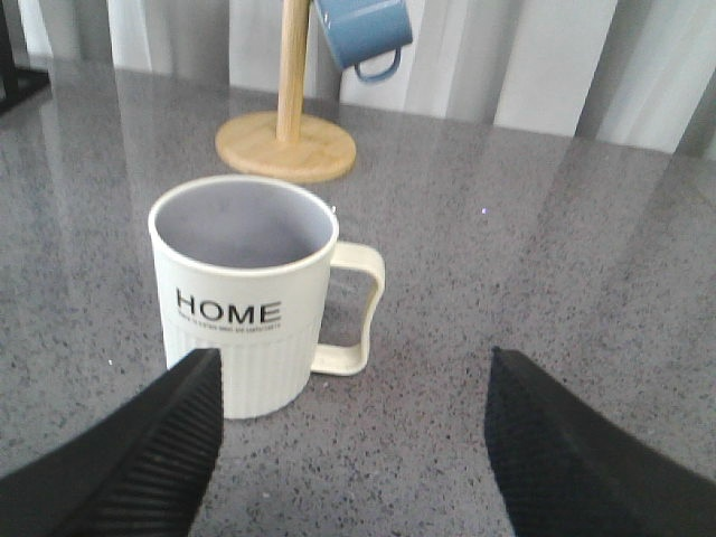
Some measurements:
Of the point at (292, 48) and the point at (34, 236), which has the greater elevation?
It's the point at (292, 48).
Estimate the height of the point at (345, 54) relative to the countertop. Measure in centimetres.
Its height is 10.4 cm.
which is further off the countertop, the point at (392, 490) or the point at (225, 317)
The point at (225, 317) is higher.
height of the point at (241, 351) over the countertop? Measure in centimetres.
Its height is 5.4 cm.
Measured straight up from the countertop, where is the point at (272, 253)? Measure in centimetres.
Its height is 5.4 cm.
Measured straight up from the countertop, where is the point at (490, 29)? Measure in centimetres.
Its height is 9.8 cm.
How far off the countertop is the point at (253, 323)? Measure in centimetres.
Its height is 7.1 cm.
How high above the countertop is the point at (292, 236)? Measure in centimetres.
It's 7.0 cm up.
